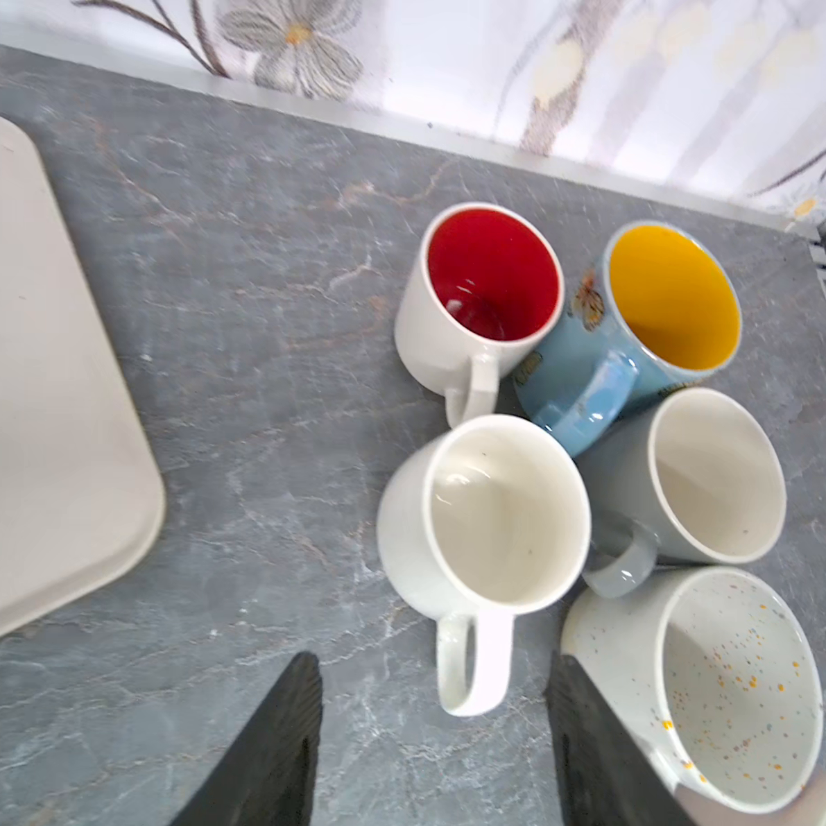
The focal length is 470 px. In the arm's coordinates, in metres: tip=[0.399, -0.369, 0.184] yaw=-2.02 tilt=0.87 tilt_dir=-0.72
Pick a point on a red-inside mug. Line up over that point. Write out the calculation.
Red-inside mug: at (494, 288)
Spot straight below the gripper: (333, 630)
Error right in the image ≈ 0.082 m
Error up in the image ≈ 0.189 m
Image right, in the arm's axes = (cos(yaw), sin(yaw)) = (cos(-2.02), sin(-2.02)) = (-0.434, -0.901)
Image up, in the arm's axes = (-sin(yaw), cos(yaw)) = (0.901, -0.434)
Move = error right × image right + error up × image up = 0.082 × (-0.434, -0.901) + 0.189 × (0.901, -0.434) = (0.135, -0.156) m
Goal = tip + move = (0.399, -0.369) + (0.135, -0.156) = (0.534, -0.525) m
Distance to move = √(0.135² + (-0.156)²) = 0.206 m
Lined up before moving (within 0.02 m)? 0.206 ≥ 0.02, so no
